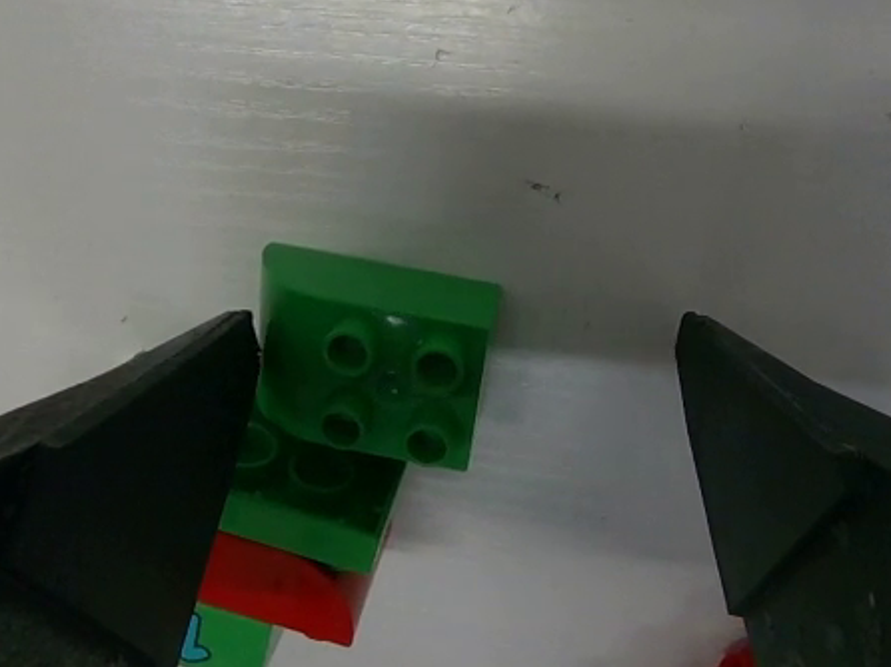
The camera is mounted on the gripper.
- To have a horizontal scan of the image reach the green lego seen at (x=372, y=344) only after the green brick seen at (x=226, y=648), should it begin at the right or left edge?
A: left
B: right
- A
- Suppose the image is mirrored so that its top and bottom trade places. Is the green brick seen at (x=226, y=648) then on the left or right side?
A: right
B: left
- B
